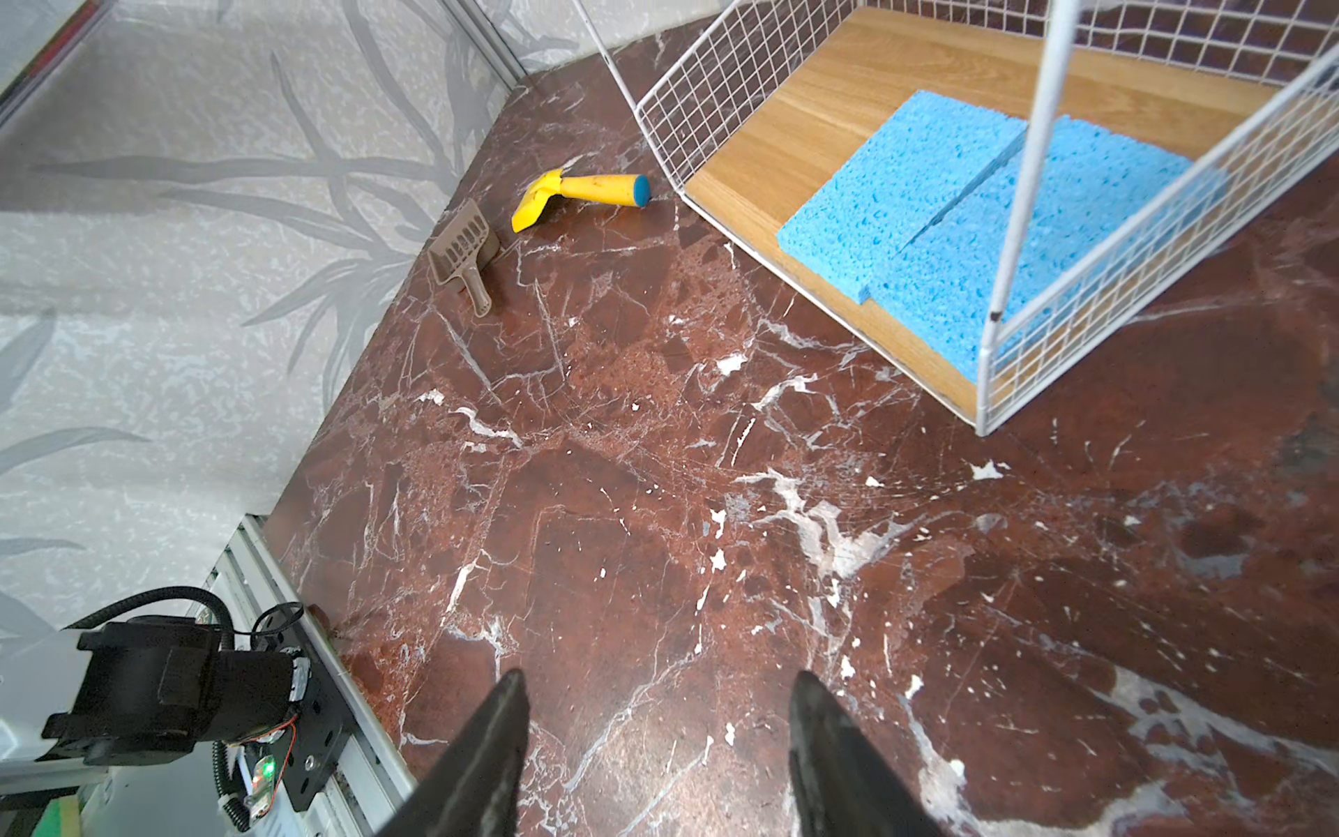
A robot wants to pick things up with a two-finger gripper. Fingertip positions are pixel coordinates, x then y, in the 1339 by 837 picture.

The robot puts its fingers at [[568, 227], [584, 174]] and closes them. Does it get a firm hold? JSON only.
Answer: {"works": true}

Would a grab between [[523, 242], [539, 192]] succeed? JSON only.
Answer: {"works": false, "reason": "off_balance"}

